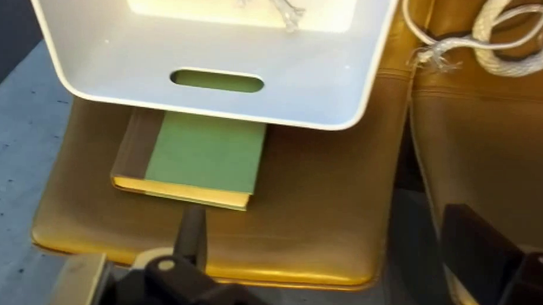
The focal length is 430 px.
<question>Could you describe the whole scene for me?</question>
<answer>Two brown, leather-like seats stand side by side on a grey floor. A white bin with some cord in it sits above a green and brown book on the left seat, while pale rope lies on the right one. Dark gripper parts show along the bottom edge.</answer>
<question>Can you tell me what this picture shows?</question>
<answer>A white bin and a green book with a dark spine are on a brown padded seat, with some pale rope on the seat beside it.</answer>
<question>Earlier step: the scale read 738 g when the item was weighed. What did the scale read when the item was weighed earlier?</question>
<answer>The scale read 738 g.</answer>
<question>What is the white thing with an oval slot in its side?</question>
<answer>It is a white plastic bin, and the slot looks like a handle hole.</answer>
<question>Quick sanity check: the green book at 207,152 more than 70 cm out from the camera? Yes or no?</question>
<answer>no</answer>
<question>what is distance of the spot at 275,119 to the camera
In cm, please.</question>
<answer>41.2 cm</answer>
